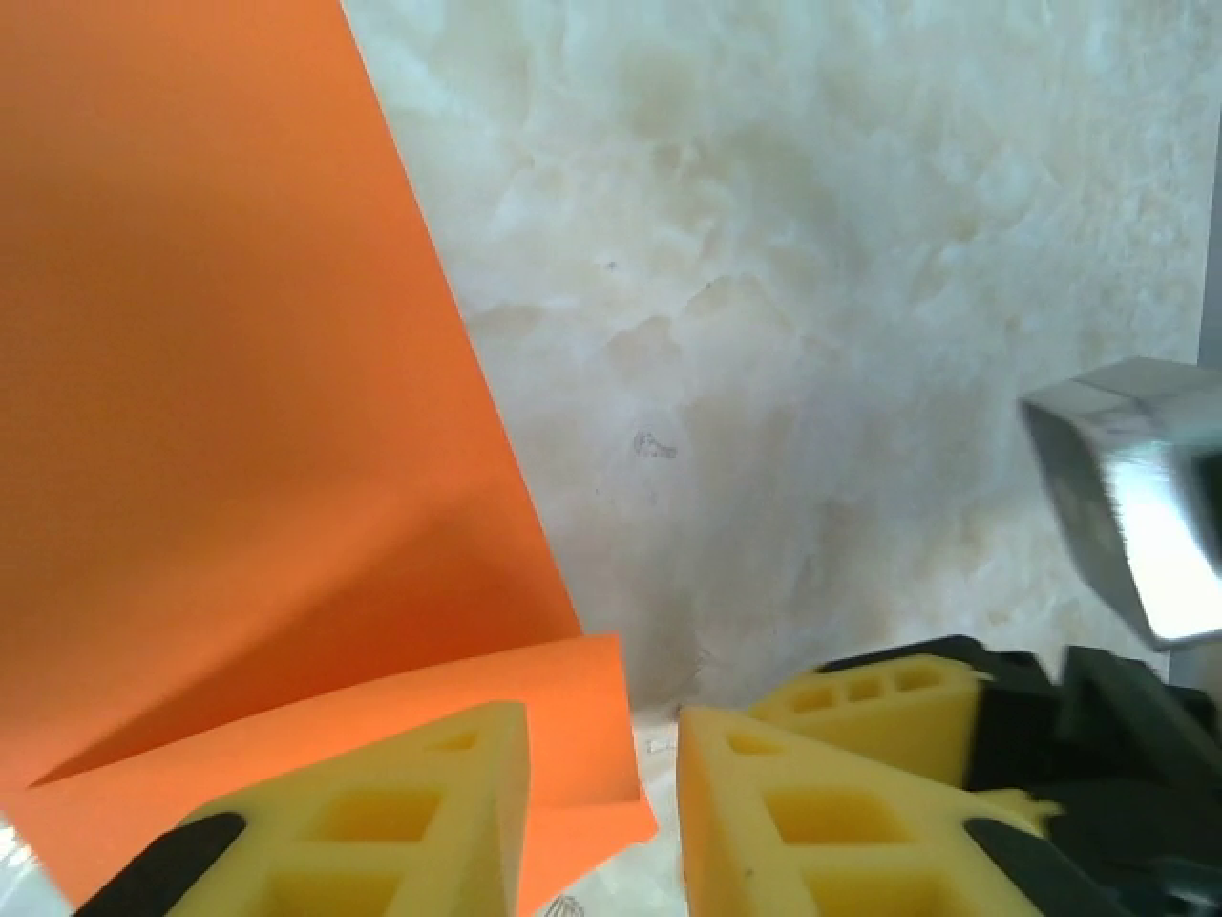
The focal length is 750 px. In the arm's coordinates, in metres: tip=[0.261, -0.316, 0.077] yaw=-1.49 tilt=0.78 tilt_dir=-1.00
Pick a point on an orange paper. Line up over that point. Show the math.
Orange paper: pixel (86, 822)
Spot straight below the gripper: (379, 613)
Error right in the image ≈ -0.049 m
Error up in the image ≈ -0.024 m
Image right, in the arm's axes = (cos(yaw), sin(yaw)) = (cos(-1.49), sin(-1.49)) = (0.081, -0.997)
Image up, in the arm's axes = (-sin(yaw), cos(yaw)) = (0.997, 0.081)
Move = error right × image right + error up × image up = -0.049 × (0.081, -0.997) + (-0.024) × (0.997, 0.081) = (-0.028, 0.047) m
Goal = tip + move = (0.261, -0.316) + (-0.028, 0.047) = (0.233, -0.269) m
Distance to move = √((-0.028)² + 0.047²) = 0.055 m
Already lined up (within 0.02 m)? 0.055 ≥ 0.02, so no
